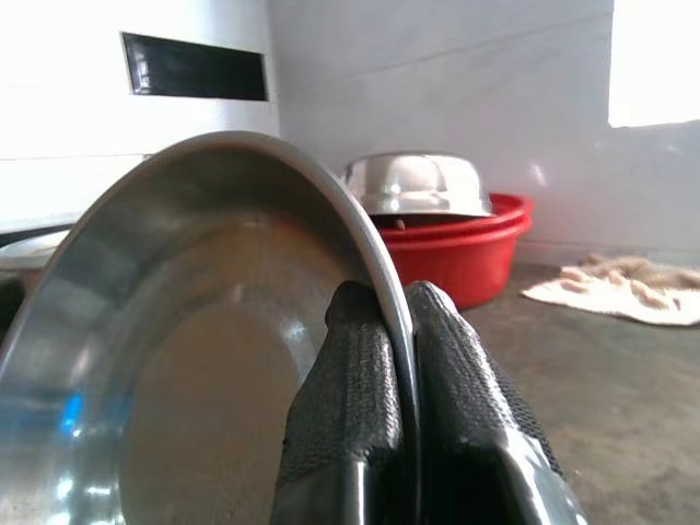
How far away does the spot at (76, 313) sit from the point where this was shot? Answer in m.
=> 0.166 m
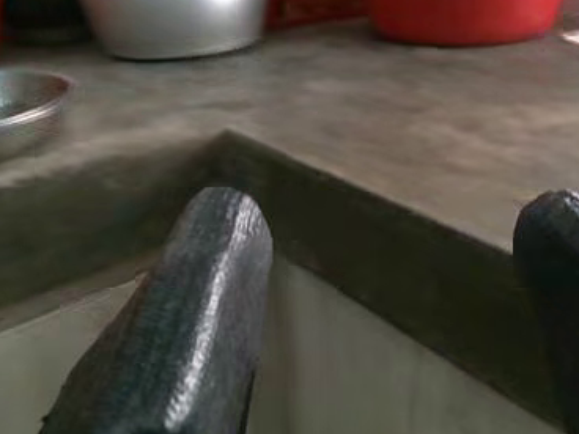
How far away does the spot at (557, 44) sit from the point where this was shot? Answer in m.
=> 0.626 m
